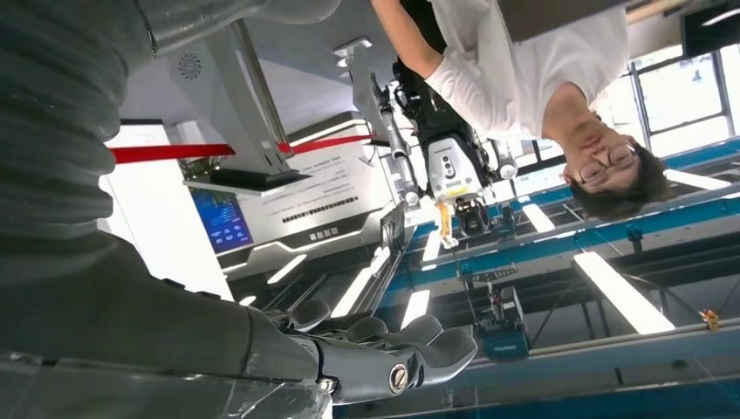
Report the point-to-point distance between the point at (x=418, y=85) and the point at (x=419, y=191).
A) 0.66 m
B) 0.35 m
A)
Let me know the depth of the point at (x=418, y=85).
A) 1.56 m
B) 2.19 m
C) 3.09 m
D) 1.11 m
B)
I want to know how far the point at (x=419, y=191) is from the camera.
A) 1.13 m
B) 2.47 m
B)
